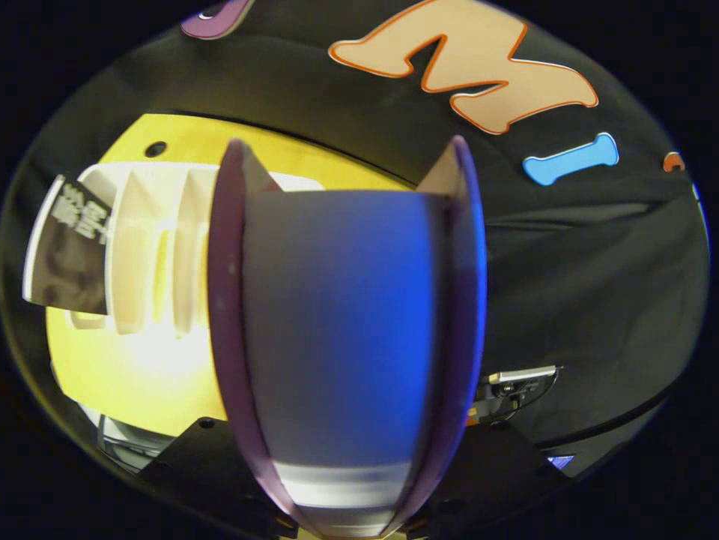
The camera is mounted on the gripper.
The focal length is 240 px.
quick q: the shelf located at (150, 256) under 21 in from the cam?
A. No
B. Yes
B.
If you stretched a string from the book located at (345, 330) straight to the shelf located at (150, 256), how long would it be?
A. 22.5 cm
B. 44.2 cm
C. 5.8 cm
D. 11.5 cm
B.
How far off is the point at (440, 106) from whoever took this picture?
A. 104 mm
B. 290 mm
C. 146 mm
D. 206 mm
B.
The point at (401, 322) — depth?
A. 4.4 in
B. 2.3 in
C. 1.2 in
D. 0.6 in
B.
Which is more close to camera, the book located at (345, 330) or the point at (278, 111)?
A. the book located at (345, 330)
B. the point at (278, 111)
A.
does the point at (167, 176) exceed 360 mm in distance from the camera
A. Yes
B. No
B.
